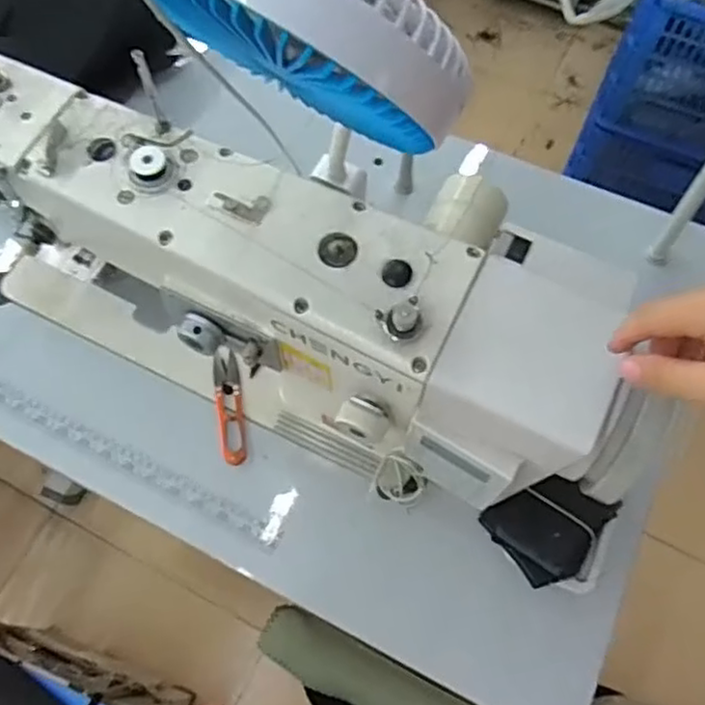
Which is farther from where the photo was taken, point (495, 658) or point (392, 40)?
point (495, 658)

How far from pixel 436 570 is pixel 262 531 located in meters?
0.158

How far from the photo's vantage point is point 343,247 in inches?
18.12

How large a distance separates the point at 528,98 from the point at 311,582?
1.555 m

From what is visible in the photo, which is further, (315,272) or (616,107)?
(616,107)

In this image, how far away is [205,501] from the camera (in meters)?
0.615

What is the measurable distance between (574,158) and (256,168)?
1.260 meters

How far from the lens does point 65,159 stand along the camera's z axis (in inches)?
19.30

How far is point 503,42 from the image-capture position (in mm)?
1865

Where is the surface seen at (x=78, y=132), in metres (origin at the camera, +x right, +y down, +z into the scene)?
(-0.206, -0.166, 0.495)

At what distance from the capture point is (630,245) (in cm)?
74.0

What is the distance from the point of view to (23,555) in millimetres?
1306

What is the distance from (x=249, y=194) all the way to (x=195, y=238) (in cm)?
5.2

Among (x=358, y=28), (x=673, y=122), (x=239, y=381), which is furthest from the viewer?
(x=673, y=122)

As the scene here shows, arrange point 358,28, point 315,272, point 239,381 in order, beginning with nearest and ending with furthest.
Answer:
point 358,28 → point 315,272 → point 239,381

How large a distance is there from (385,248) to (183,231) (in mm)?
141

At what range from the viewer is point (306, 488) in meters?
0.618

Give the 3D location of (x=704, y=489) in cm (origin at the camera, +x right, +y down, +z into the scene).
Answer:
(82.2, 31.9, 161.0)

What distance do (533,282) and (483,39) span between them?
1.642 metres

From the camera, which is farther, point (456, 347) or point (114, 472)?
point (114, 472)

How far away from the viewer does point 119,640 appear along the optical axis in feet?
4.345

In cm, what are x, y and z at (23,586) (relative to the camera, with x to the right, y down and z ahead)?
(-63.9, 45.4, 129.1)

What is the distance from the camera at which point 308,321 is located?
446 millimetres
